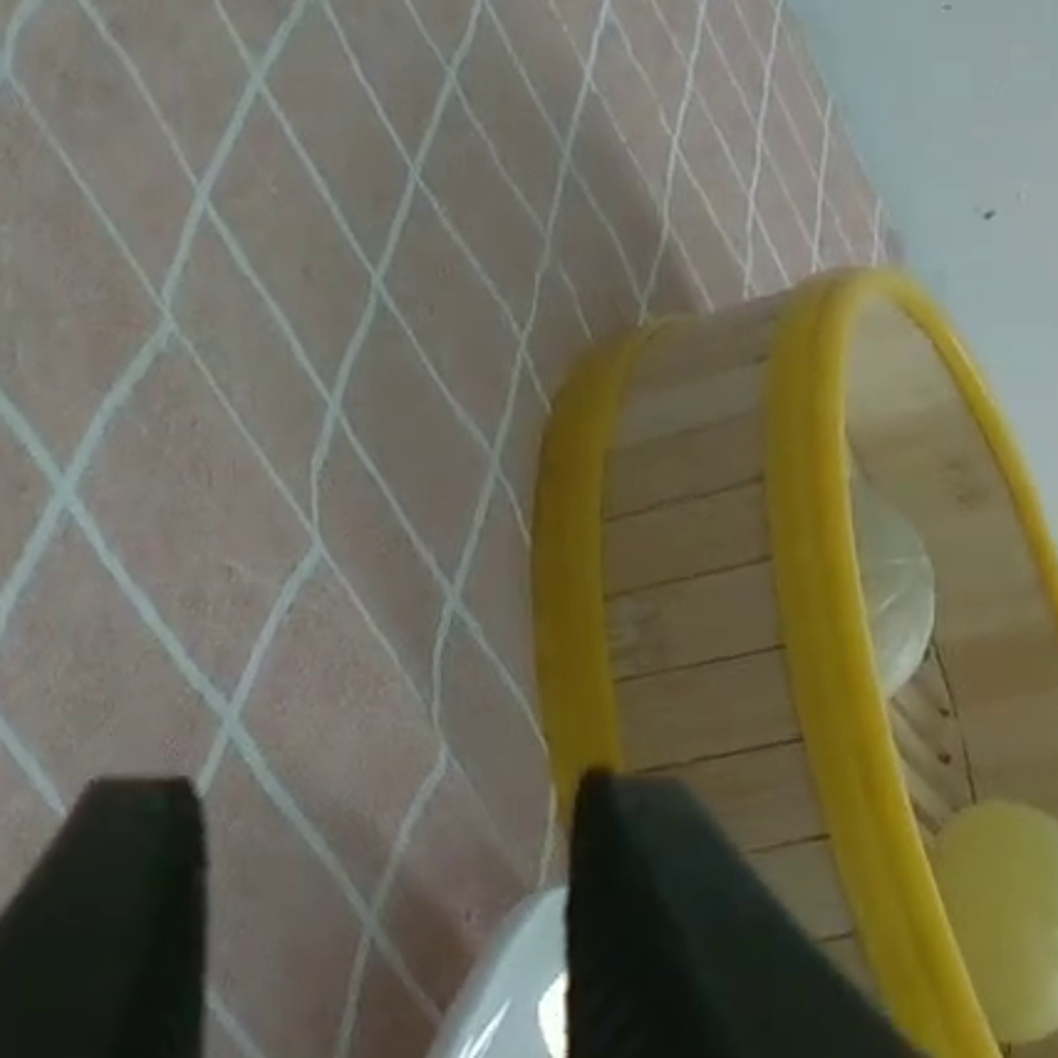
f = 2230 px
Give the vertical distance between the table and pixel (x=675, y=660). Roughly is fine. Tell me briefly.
It's 3 centimetres up.

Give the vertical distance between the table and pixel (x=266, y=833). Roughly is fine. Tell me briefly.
It's 0 centimetres up.

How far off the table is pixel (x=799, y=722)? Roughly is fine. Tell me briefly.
Its height is 5 centimetres.

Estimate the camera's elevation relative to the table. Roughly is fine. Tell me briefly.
It's 18 centimetres up.

